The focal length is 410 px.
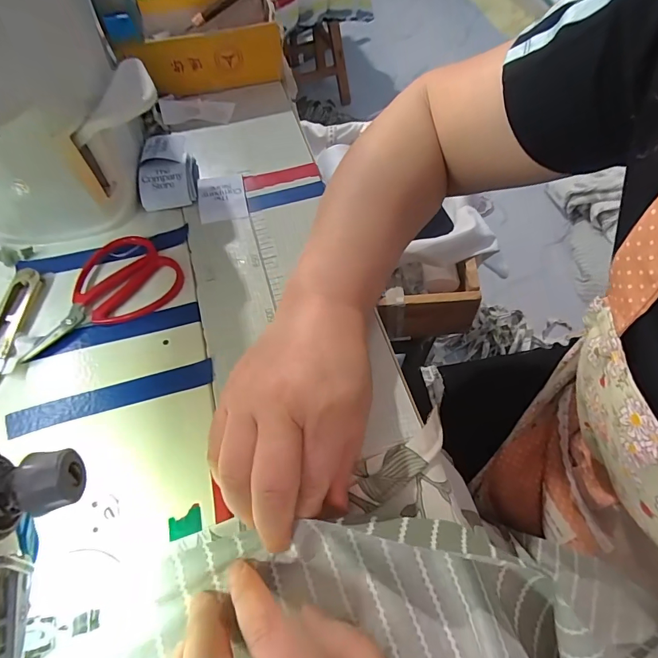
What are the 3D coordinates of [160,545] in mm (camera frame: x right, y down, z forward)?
(-90, 116, 218)

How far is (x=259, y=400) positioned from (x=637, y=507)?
0.234 meters

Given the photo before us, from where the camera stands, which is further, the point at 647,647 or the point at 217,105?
the point at 217,105

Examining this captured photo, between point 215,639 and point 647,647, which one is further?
point 647,647

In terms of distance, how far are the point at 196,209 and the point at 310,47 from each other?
6.067 ft

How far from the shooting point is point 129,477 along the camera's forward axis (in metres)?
0.236

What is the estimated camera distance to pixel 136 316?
0.944 feet

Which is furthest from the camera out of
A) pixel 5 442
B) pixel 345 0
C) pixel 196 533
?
pixel 345 0

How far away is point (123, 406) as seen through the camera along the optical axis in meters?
0.258

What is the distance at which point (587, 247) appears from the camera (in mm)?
1211

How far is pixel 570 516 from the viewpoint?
0.366 m

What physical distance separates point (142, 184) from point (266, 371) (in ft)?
0.744

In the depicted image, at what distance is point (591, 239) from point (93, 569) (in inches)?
55.39

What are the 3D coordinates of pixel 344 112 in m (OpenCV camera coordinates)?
(0.065, -0.892, 1.696)

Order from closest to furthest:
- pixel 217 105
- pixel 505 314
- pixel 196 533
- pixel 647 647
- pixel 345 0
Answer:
1. pixel 196 533
2. pixel 647 647
3. pixel 217 105
4. pixel 505 314
5. pixel 345 0

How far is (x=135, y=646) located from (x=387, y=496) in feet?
0.459

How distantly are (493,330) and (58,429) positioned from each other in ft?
3.254

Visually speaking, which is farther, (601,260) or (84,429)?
(601,260)

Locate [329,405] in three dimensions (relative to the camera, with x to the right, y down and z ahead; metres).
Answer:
(0.001, 0.035, 0.186)

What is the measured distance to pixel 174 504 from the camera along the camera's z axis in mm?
229

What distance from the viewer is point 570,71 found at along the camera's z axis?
21.5cm

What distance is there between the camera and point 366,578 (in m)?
0.200

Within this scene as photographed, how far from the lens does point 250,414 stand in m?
0.190
